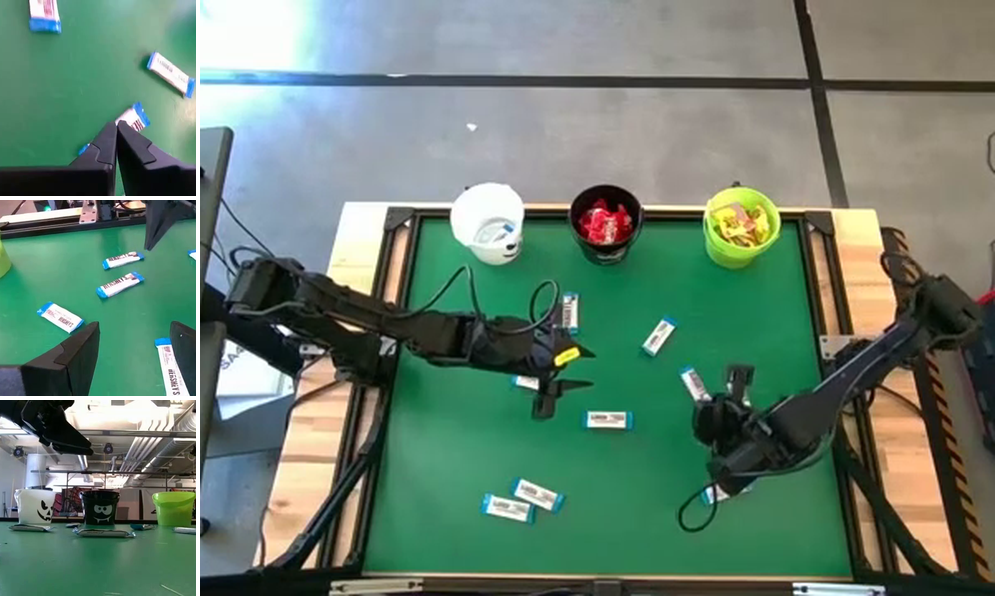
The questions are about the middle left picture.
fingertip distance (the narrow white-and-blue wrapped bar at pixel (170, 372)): 6.0 inches
